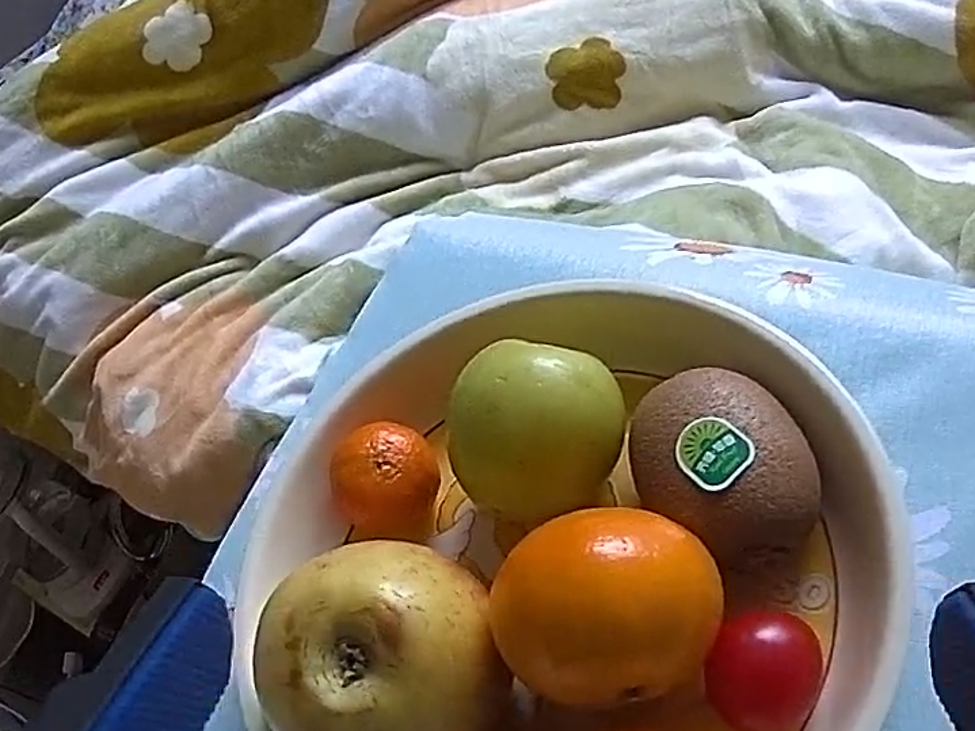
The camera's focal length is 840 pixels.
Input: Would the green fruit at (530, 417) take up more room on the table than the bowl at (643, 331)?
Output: no
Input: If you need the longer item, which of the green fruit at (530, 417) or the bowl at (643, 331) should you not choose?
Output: the green fruit
